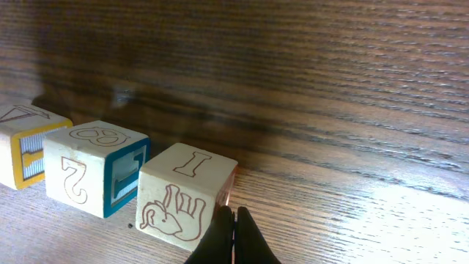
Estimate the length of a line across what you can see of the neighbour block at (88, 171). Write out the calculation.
Real size ≈ 4.1 cm
Edge pixels: (76, 207), (105, 122)
Size in pixels = √((105 - 76)² + (207 - 122)²) = 90 px
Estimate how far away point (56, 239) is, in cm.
16.5
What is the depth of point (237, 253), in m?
0.065
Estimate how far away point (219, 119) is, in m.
0.106
